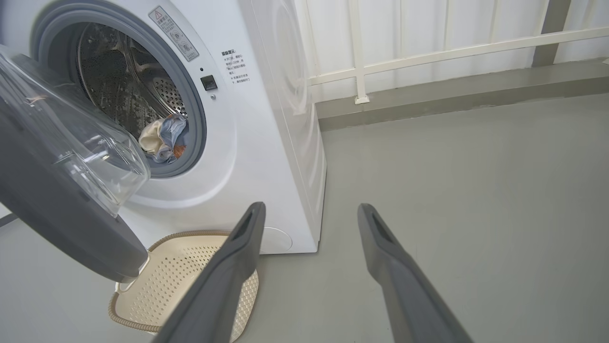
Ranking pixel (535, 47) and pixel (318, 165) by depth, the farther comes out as pixel (535, 47).
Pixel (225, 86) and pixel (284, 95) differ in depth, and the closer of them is pixel (225, 86).
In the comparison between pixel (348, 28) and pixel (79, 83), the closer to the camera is pixel (79, 83).
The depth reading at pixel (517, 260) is 0.440 m.
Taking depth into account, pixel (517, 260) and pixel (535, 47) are 1.052 m apart.
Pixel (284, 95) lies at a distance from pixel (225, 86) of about 0.110 m.
